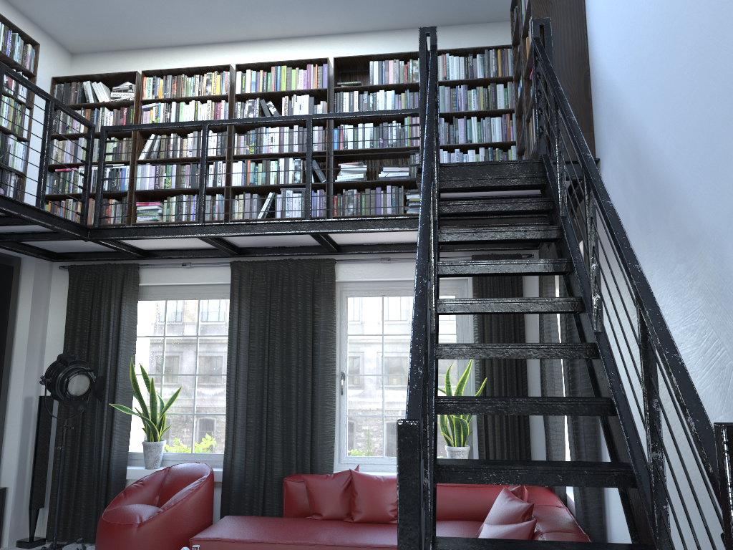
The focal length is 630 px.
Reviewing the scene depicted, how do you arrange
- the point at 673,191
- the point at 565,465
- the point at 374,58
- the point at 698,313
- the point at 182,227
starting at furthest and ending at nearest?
the point at 374,58, the point at 182,227, the point at 673,191, the point at 698,313, the point at 565,465

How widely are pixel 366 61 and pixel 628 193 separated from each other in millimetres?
3431

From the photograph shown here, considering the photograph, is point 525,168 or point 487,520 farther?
point 487,520

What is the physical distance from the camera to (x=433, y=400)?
1.94 meters

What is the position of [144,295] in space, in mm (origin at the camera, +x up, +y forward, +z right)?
(-424, 5870, -2057)

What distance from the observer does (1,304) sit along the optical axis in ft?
17.8

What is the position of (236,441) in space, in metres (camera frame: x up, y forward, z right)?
(-1.59, 5.25, -1.07)

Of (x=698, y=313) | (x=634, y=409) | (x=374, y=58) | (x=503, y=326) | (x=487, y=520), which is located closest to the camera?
(x=698, y=313)

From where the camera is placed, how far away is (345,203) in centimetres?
535

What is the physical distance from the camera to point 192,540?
4228 mm

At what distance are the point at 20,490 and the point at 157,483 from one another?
136cm

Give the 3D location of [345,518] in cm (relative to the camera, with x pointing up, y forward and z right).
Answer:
(-194, 457, -15)

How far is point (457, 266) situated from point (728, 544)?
1619 millimetres

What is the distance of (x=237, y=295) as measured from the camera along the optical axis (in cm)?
552

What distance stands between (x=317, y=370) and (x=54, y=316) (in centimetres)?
255

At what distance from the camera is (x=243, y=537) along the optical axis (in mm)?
4221

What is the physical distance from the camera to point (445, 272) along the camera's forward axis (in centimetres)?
262

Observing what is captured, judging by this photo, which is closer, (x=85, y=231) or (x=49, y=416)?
(x=85, y=231)

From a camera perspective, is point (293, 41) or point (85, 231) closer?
point (85, 231)

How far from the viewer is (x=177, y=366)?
573cm

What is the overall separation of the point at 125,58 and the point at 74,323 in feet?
8.56

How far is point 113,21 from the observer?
5728mm

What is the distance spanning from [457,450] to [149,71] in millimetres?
4296
